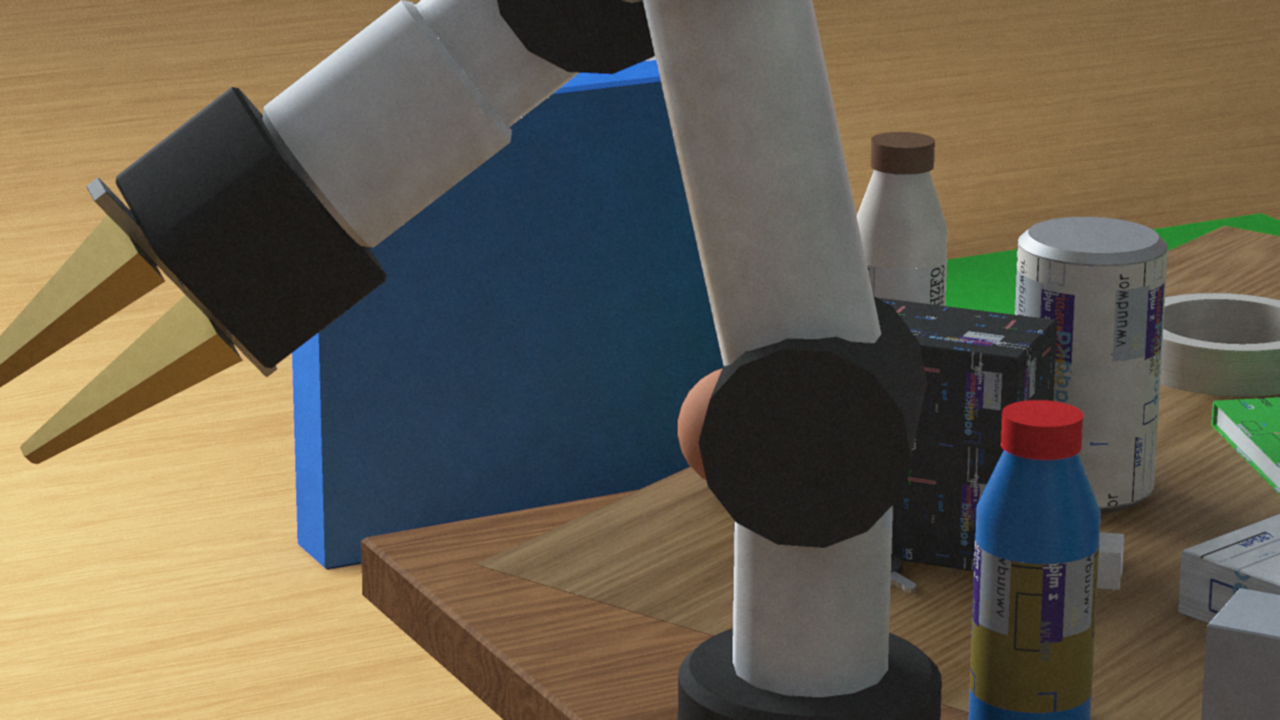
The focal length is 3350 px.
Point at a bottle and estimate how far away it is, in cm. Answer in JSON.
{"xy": [1035, 572], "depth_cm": 124.3}
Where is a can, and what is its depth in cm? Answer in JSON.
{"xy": [1103, 340], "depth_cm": 147.2}
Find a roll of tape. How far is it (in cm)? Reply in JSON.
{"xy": [1206, 351], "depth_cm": 165.4}
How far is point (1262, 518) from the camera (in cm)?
149.8
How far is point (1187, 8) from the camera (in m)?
5.437
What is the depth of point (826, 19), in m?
5.347
